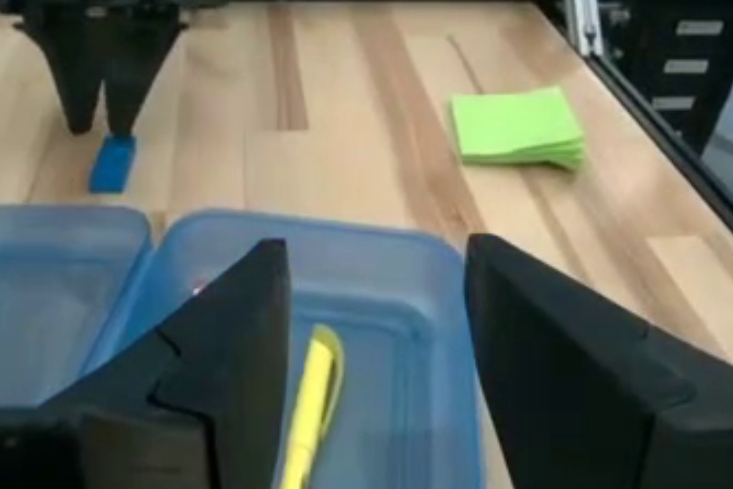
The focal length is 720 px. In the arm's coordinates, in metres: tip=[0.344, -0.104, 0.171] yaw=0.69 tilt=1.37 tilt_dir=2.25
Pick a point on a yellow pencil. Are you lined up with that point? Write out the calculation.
Yellow pencil: at (304, 415)
Going straight down, the gripper lands: below the picture
Gap right in the picture ≈ -0.002 m
Gap up in the picture ≈ 0.104 m
Picture right, in the arm's axes = (cos(yaw), sin(yaw)) = (cos(0.69), sin(0.69)) = (0.771, 0.637)
Picture up, in the arm's axes = (-sin(yaw), cos(yaw)) = (-0.637, 0.771)
Move = gap right · picture right + gap up · picture up = -0.002 · (0.771, 0.637) + 0.104 · (-0.637, 0.771) = (-0.068, 0.079) m
New position = tip + move = (0.344, -0.104) + (-0.068, 0.079) = (0.276, -0.025) m
Length of the move = √((-0.068)² + 0.079²) = 0.104 m
Lined up (within 0.02 m)? 0.104 ≥ 0.02, so no
